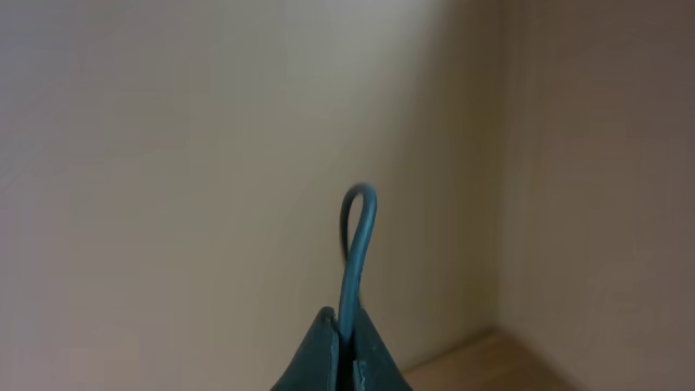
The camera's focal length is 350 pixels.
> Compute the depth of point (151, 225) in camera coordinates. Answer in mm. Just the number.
431
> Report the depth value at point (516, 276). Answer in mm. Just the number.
640
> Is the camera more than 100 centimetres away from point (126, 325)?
no
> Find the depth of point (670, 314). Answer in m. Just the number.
0.412
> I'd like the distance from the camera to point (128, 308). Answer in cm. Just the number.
45.0
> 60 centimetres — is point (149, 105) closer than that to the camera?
yes
